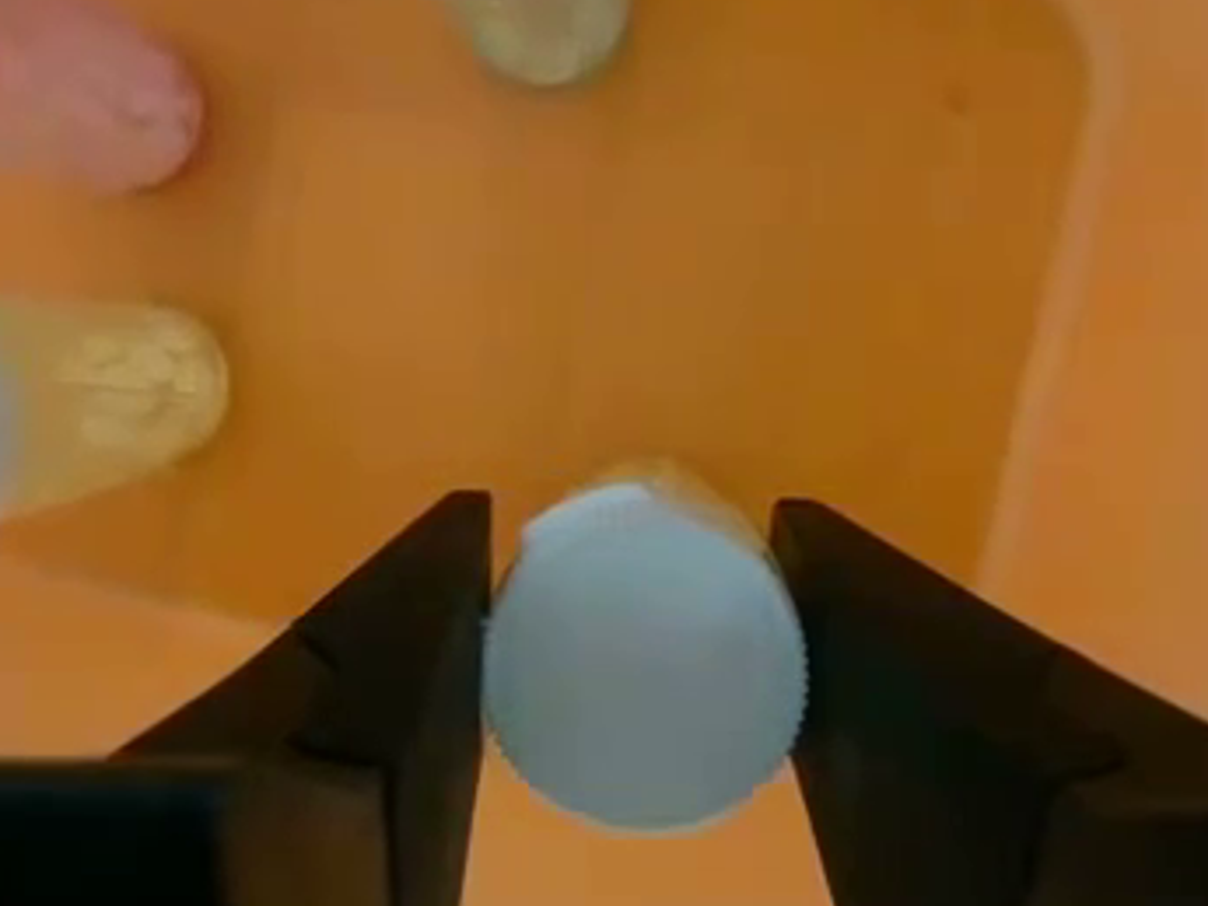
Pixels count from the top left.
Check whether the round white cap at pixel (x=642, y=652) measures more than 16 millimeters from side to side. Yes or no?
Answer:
yes
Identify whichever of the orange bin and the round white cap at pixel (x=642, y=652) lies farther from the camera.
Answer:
the orange bin
